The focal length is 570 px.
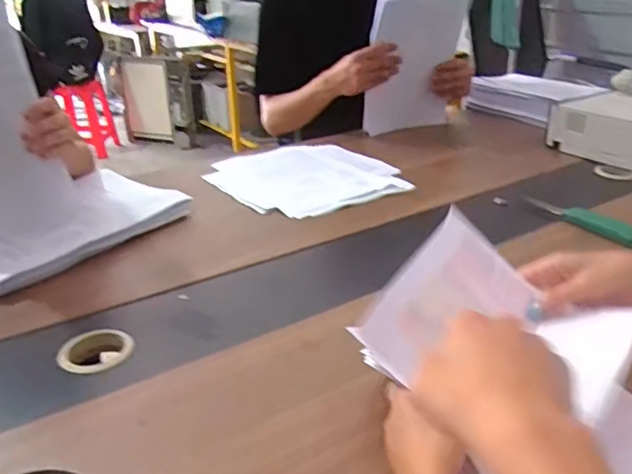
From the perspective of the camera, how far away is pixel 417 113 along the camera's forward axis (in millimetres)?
1379

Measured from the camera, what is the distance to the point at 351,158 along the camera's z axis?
1.112m

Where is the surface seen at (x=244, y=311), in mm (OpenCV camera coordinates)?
(-87, 91, 705)

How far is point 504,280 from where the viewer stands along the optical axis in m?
0.512

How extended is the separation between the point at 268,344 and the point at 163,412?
0.426ft

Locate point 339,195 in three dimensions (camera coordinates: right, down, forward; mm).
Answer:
(39, -70, 957)

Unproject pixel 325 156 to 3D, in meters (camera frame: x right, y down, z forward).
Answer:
(0.020, -0.160, 1.134)

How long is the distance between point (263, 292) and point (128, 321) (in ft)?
0.540

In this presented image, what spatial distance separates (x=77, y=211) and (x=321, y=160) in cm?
45.4

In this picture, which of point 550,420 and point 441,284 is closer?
point 550,420

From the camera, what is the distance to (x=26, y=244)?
873 millimetres

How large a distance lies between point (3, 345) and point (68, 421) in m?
0.179

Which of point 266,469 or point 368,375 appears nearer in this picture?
point 266,469

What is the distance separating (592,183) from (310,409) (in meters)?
0.793

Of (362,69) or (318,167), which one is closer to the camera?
(318,167)

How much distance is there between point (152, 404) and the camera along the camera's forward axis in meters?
0.522

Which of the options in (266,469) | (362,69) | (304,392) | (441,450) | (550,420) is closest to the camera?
(550,420)

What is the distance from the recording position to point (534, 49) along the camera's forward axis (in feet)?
8.643

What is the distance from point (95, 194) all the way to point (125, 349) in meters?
0.365

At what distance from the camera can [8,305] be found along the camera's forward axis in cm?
70.3

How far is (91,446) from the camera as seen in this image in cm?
47.5

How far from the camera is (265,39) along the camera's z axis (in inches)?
62.84

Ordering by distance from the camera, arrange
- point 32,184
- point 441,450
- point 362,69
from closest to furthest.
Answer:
point 441,450
point 32,184
point 362,69
